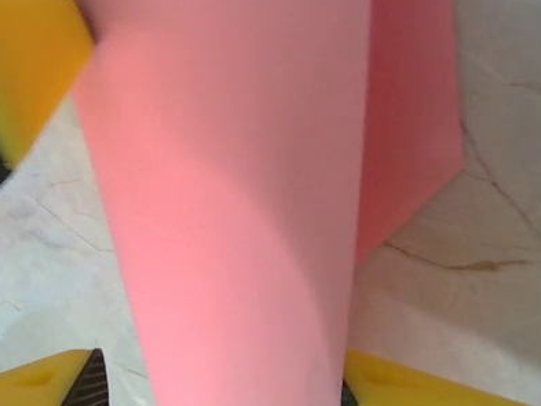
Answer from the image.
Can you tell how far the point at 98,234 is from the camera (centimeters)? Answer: 16.0 centimetres
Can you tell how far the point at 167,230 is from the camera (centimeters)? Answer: 13.6 centimetres
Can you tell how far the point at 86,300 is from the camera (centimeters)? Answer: 18.3 centimetres
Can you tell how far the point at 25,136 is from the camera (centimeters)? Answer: 9.9 centimetres
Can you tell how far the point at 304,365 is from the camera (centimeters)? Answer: 12.6 centimetres
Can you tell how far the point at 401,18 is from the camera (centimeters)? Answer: 8.3 centimetres
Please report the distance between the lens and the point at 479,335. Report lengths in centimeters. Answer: 10.2 centimetres
